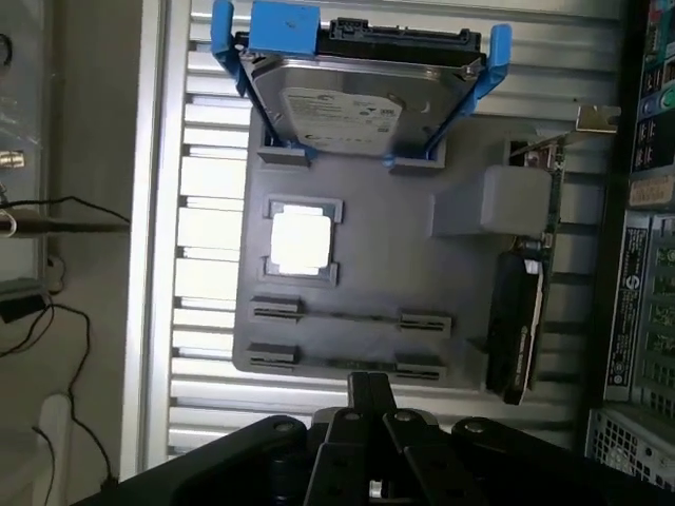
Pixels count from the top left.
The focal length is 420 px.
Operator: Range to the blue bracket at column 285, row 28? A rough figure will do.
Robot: around 158 mm
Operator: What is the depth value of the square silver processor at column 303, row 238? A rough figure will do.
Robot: around 301 mm
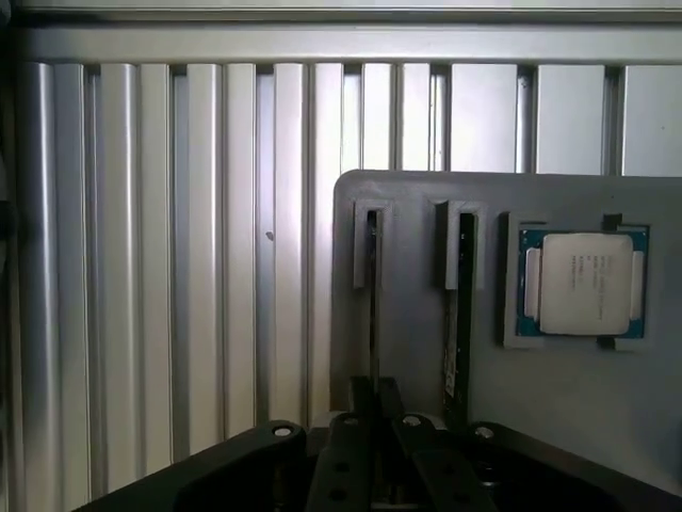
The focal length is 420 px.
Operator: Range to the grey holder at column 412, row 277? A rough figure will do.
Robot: around 185 mm
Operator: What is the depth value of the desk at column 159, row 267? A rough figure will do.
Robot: around 196 mm
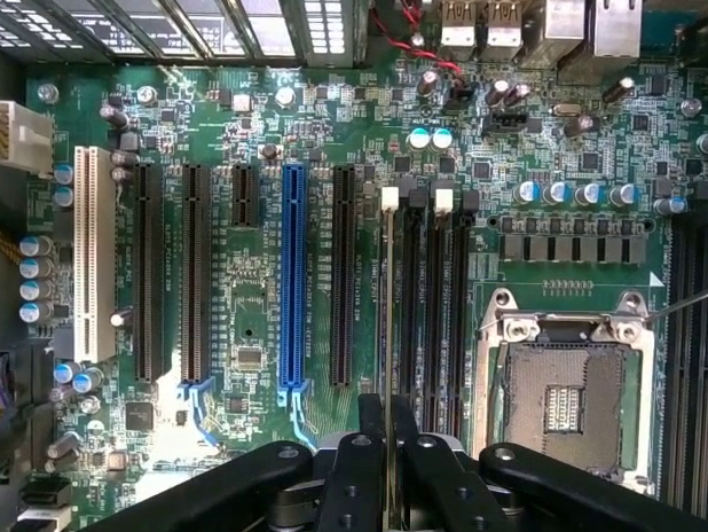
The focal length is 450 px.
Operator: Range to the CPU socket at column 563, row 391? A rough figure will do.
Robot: around 193 mm
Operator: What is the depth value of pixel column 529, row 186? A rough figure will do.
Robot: around 183 mm
